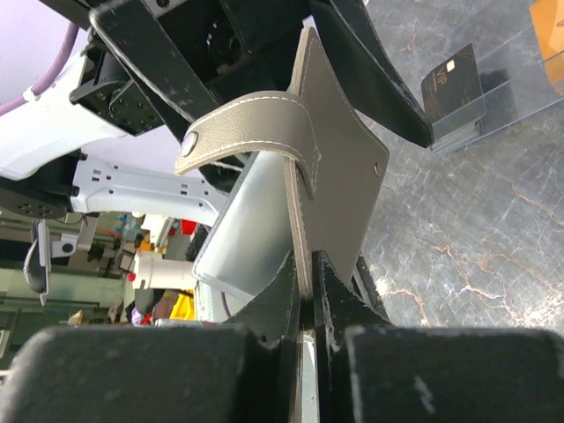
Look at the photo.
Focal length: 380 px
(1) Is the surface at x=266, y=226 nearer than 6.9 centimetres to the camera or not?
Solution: no
